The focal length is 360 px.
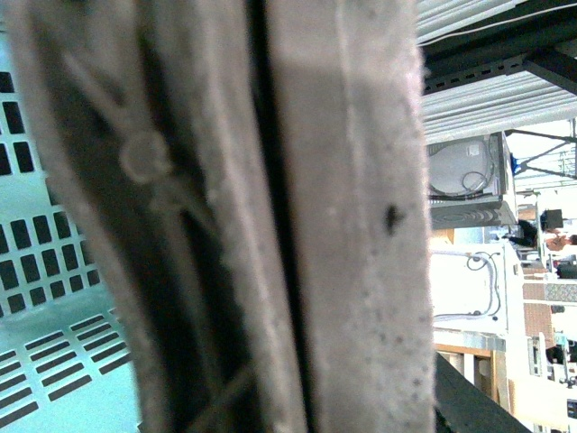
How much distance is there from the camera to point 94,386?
0.225m

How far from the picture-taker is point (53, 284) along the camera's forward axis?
0.912 ft

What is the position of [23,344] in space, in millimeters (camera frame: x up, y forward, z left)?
(-85, 245, 182)

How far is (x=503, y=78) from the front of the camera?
2.088 feet

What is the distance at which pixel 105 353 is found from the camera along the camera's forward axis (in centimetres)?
25.0

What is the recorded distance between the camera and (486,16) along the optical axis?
0.583 meters

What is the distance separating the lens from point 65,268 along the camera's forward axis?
0.282 m

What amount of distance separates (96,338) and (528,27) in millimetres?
726

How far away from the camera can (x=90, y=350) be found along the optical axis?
251mm

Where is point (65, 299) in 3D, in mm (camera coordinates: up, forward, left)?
(-63, 284, 178)

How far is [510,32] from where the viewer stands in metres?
0.581

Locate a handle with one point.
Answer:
[271, 217]

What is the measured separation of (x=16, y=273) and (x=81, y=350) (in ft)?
0.241
